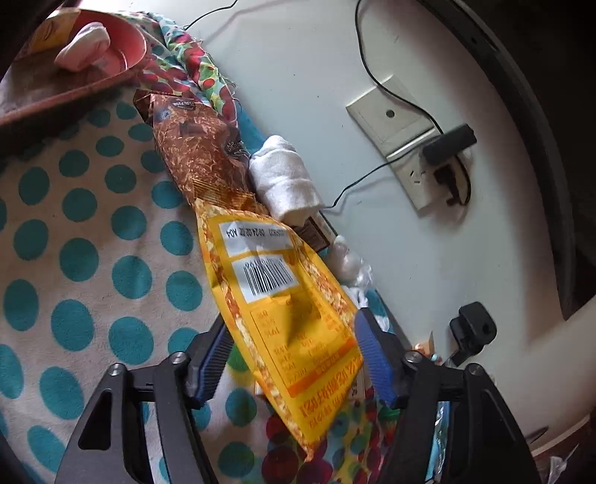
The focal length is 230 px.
* **viewer distance to pixel <385, 290> (m):** 0.365
* **pixel <133, 164> depth from viewpoint (m):** 0.123
* **Distance (pixel <385, 290>, pixel <410, 376>) (m):** 0.319
* **depth reading for pixel <215, 420> (m):** 0.093
* **pixel <410, 376> compared to pixel <166, 258>, nearer:** pixel <410, 376>
* **pixel <157, 288> camera depth (m):** 0.109
* **camera range to pixel <334, 134> (m):** 0.274
* **pixel <334, 134> distance from pixel <157, 288> (m):** 0.273
